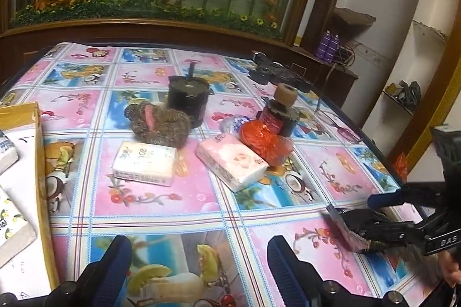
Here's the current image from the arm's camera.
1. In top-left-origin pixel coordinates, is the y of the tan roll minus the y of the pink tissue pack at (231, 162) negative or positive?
negative
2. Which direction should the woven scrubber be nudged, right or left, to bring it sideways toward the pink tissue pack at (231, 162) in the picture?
right
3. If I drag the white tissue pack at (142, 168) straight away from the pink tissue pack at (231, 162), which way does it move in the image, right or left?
left
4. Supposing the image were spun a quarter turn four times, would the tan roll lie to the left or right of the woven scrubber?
right
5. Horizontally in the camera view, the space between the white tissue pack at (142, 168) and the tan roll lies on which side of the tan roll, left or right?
left
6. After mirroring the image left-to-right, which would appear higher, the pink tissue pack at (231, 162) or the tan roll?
the tan roll
